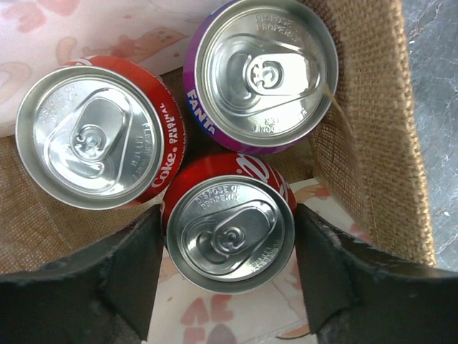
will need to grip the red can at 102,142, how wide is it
6.0 centimetres
